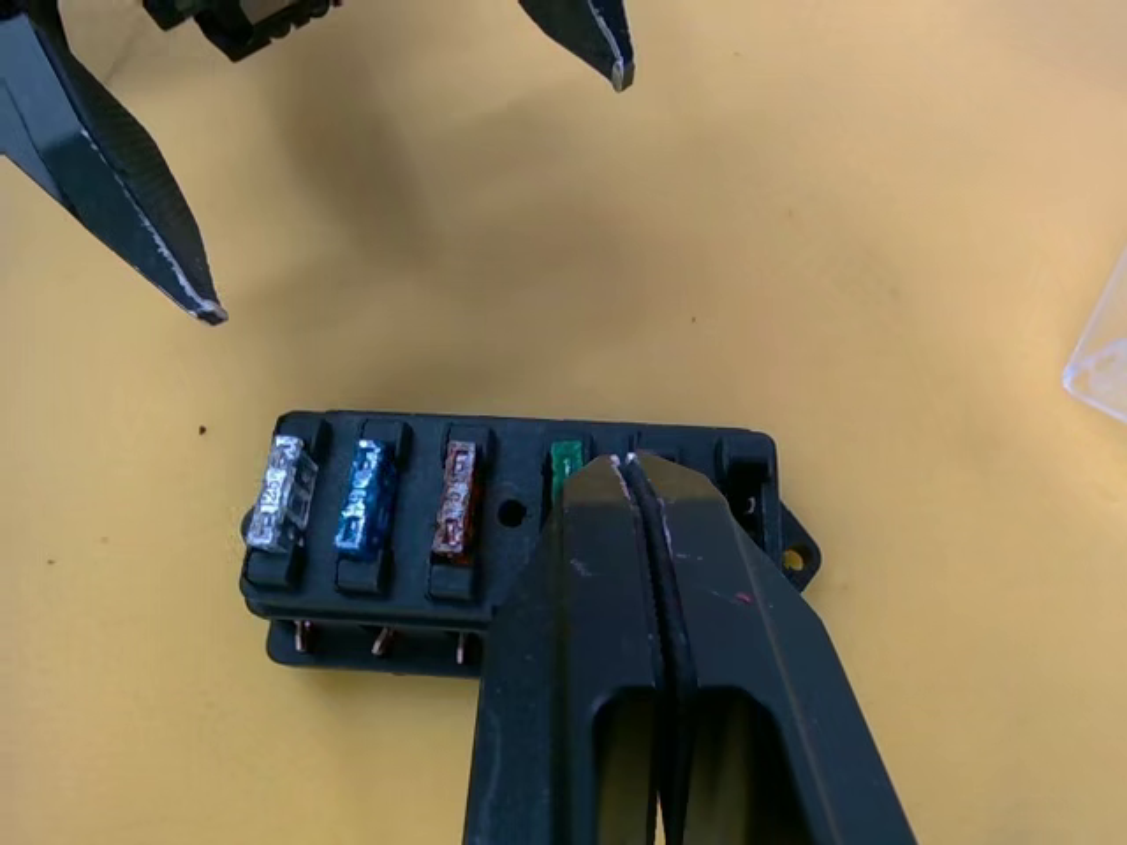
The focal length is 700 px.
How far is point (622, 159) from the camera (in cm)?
17.3
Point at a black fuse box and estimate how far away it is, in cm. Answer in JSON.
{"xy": [384, 615], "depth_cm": 11.8}
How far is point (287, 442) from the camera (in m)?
0.124
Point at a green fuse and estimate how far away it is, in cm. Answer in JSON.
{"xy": [566, 453], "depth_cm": 12.6}
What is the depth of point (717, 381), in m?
0.152
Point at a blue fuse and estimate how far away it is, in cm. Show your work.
Position in the image: (370, 500)
Endpoints: (357, 556), (382, 443)
Size in the image = √((382 − 357)² + (556 − 443)²) = 116 px
Physical size ≈ 2.0 cm
Depth = focal length × physical size / size in the image = 700 × 2.0 / 116 = 12.1 cm
